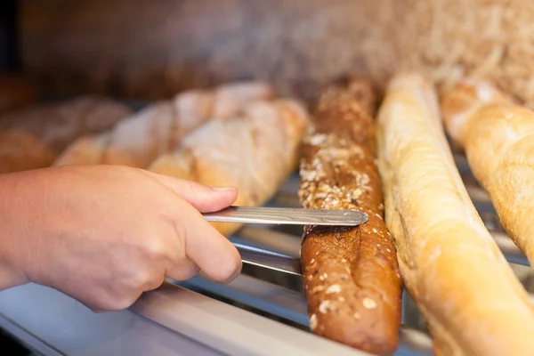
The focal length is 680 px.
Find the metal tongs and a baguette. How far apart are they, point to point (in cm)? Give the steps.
Metal tongs: at (281, 219), depth ≈ 48.0 cm
Baguette: at (163, 126), depth ≈ 81.6 cm
Gap in the image plane ≈ 16.2 cm
Depth gap = 81.6 - 48.0 = 33.6 cm
Straight-line distance = sqrt(gap in the image plane^2 + depth gap^2) = sqrt(16.2^2 + 33.6^2) = 37.3 cm
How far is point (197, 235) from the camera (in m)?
0.453
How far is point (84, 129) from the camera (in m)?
0.925
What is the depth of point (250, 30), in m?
0.970
